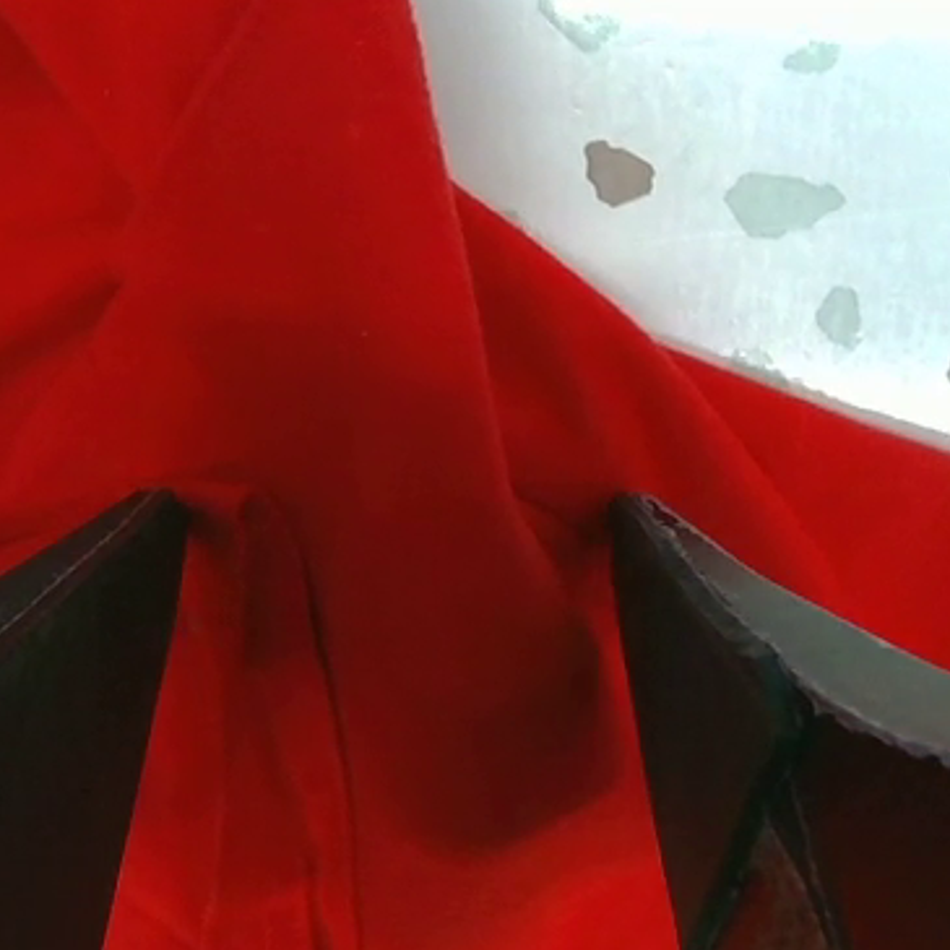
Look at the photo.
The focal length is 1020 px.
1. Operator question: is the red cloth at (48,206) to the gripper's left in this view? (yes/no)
yes
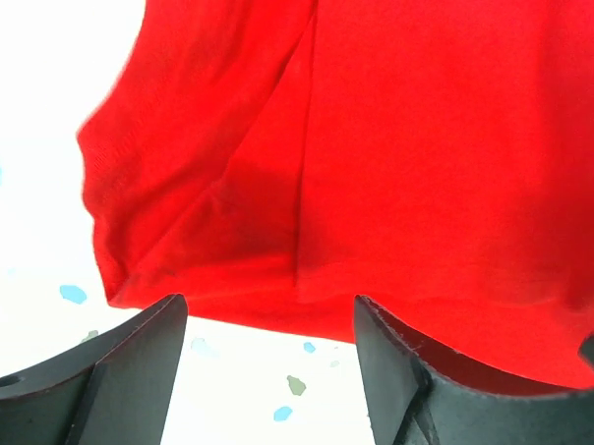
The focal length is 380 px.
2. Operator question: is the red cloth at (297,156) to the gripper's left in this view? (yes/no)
no
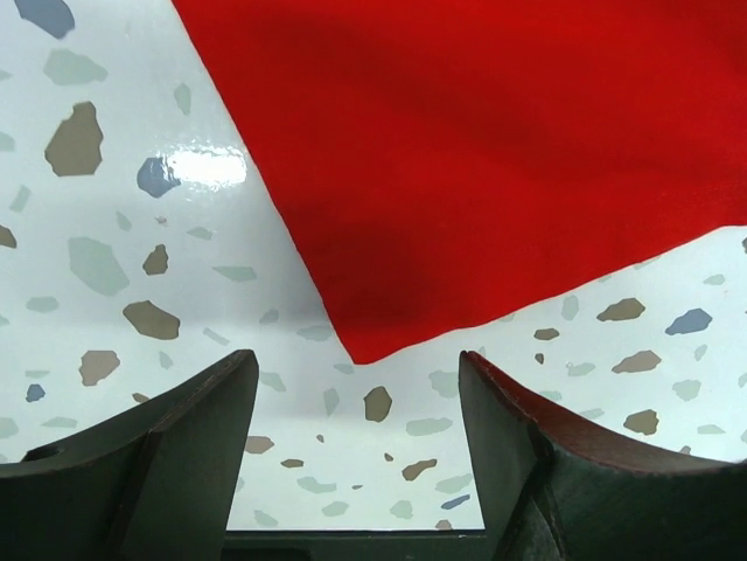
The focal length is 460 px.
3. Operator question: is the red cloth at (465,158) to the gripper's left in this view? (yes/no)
no
